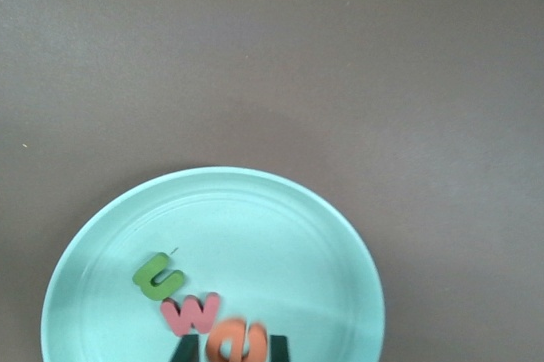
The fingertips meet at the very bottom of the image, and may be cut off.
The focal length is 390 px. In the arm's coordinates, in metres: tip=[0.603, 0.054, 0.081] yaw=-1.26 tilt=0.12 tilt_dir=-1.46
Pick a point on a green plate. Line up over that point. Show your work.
Green plate: pixel (269, 228)
Spot straight below the gripper: (236, 359)
Offset right in the picture ≈ 0.026 m
Offset up in the picture ≈ 0.042 m
Picture right, in the arm's axes = (cos(yaw), sin(yaw)) = (cos(-1.26), sin(-1.26)) = (0.306, -0.952)
Picture up, in the arm's axes = (-sin(yaw), cos(yaw)) = (0.952, 0.306)
Move = offset right * picture right + offset up * picture up = 0.026 * (0.306, -0.952) + 0.042 * (0.952, 0.306) = (0.048, -0.012) m
New position = tip + move = (0.603, 0.054) + (0.048, -0.012) = (0.651, 0.042) m
Distance to move = sqrt(0.048^2 + (-0.012)^2) = 0.049 m
Lined up before the move (within 0.02 m)? 0.049 >= 0.02, so no
